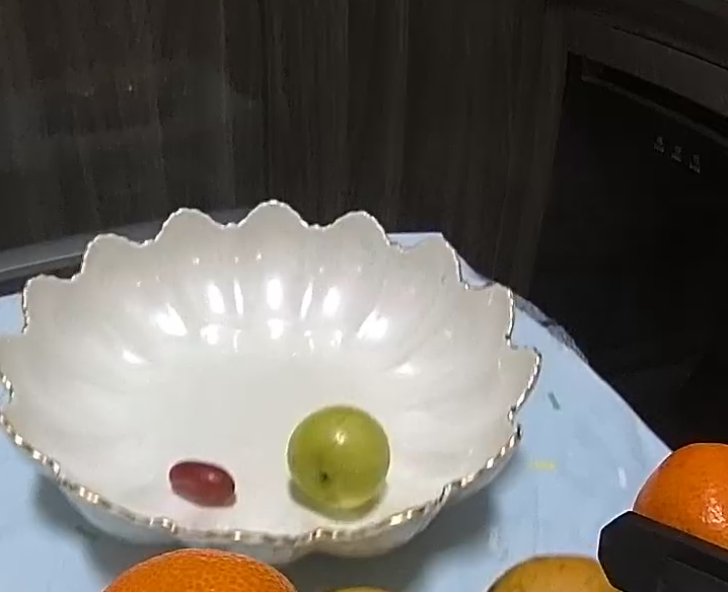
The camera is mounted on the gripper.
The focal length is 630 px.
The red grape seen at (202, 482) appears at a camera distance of 28 centimetres.
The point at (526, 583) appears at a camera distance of 24 centimetres.
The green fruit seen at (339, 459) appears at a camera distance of 27 centimetres.
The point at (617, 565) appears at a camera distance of 13 centimetres.
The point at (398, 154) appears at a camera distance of 79 centimetres.
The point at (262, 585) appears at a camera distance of 10 centimetres.
